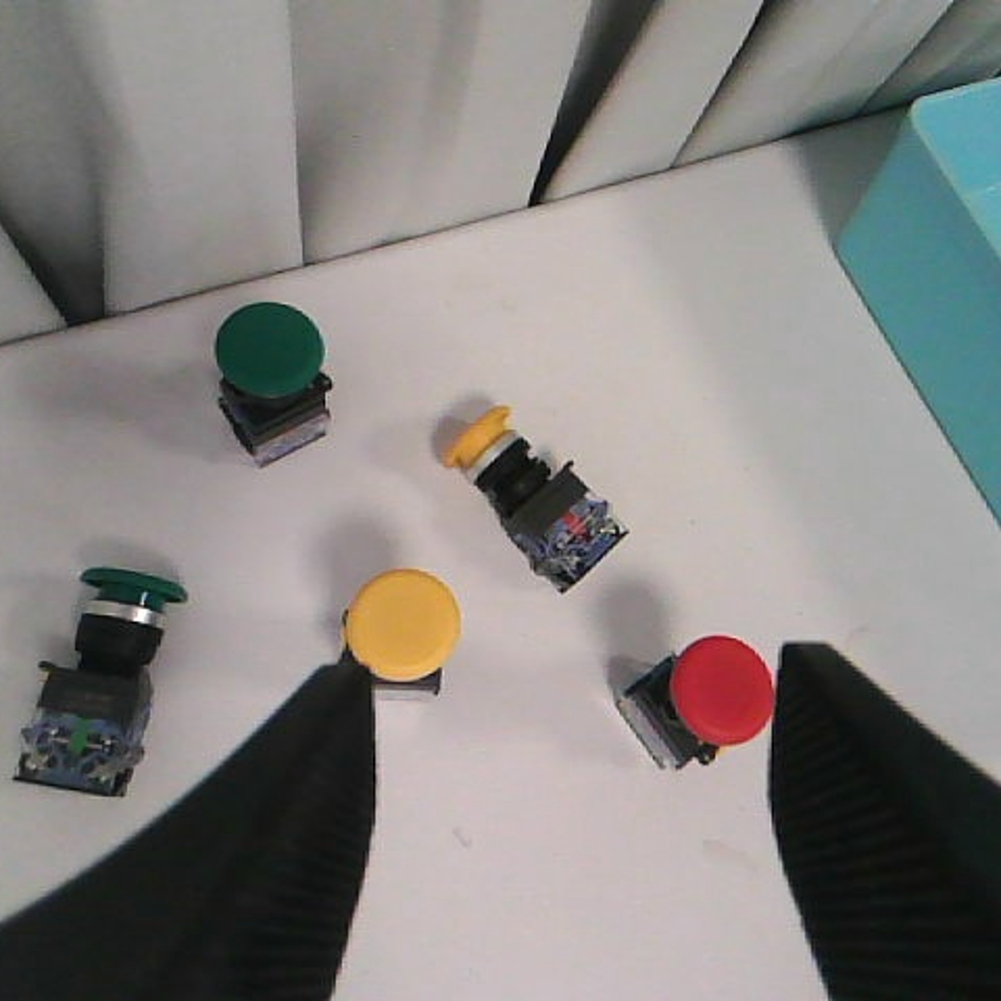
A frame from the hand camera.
Prompt: If the image were flipped so that left becomes right, which side of the yellow button at (401, 626) would the red button at (720, 676) be on, right or left?
Response: left

Prompt: Listing them right to left as the camera sees them, which should I name first, the red button at (720, 676) or the yellow button at (401, 626)?
Response: the red button

